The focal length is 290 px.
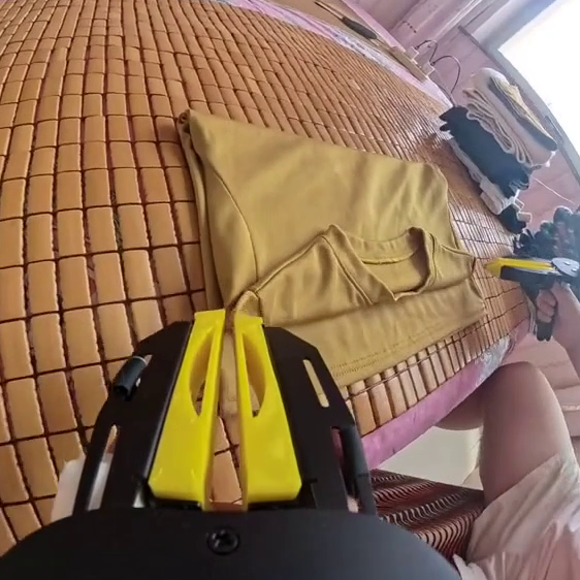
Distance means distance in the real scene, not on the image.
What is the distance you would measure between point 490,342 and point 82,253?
60.6 centimetres

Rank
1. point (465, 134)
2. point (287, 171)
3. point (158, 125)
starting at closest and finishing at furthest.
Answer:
point (158, 125) → point (287, 171) → point (465, 134)

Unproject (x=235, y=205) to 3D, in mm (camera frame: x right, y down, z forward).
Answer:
(-45, -74, 245)

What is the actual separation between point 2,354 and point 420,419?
1.324 feet

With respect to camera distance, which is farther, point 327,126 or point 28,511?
point 327,126

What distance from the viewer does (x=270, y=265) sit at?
25.0cm

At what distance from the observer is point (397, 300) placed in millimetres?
331

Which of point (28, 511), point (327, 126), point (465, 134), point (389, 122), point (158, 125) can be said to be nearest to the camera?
point (28, 511)

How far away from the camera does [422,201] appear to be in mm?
452

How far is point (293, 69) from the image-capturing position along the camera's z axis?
1.416 feet

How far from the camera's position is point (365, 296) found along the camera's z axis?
0.302 m

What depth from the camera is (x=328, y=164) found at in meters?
0.353

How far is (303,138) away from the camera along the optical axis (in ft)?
1.141

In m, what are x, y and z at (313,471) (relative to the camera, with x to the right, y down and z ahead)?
(0.007, 0.043, 0.062)

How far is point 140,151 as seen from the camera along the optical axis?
0.222 metres

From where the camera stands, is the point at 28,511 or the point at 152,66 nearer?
the point at 28,511

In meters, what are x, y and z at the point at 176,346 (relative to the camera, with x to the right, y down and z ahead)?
(-0.038, 0.019, 0.092)

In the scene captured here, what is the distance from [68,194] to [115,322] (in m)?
0.112

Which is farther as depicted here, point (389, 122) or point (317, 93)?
point (389, 122)

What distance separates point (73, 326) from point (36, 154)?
0.160 m

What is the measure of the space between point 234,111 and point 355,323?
0.274 m

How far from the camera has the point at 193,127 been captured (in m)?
0.243

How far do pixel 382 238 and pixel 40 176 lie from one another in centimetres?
36.4
